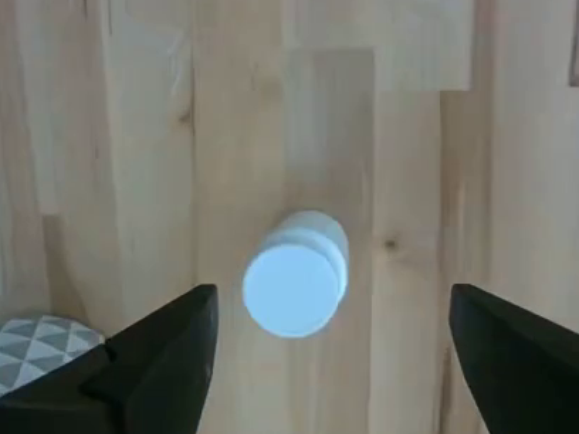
the round cap range from camera (millimetres):
165
the round cap est. width (millimetres):
35
